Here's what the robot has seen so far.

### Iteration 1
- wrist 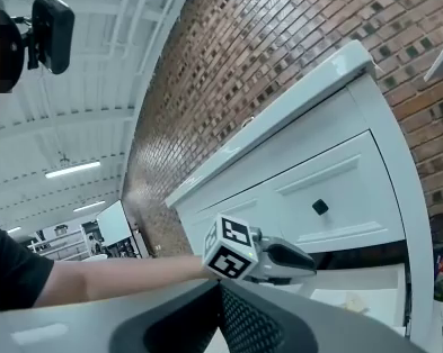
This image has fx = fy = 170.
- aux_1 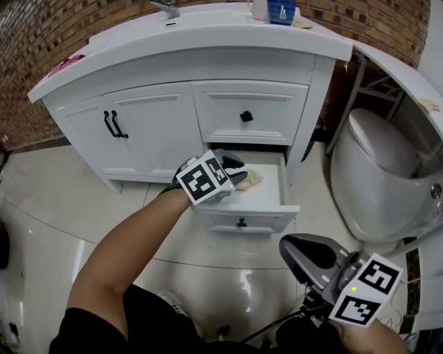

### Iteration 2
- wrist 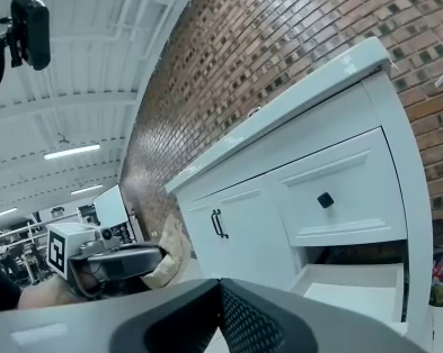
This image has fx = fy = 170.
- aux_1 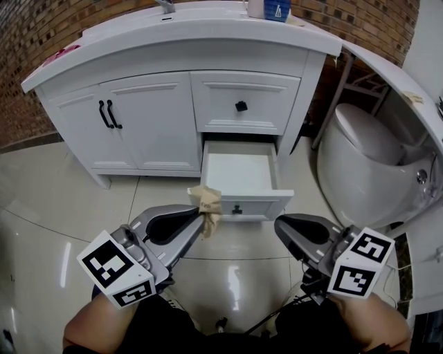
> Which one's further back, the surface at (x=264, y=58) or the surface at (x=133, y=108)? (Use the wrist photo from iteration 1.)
the surface at (x=133, y=108)
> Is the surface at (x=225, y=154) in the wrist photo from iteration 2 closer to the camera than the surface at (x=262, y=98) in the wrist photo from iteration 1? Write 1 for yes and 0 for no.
1
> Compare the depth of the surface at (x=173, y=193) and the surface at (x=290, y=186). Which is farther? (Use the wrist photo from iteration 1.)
the surface at (x=173, y=193)
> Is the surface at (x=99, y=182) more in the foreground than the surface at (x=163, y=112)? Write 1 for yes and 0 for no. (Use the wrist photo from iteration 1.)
0
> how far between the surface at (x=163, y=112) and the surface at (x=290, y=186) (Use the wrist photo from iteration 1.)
197.1 centimetres
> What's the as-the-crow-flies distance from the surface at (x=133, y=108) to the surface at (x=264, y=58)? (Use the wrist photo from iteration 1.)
284.7 centimetres
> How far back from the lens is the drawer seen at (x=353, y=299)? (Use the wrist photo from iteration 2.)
28.3 centimetres
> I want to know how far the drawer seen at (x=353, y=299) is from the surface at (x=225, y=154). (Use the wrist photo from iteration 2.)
54.4 centimetres
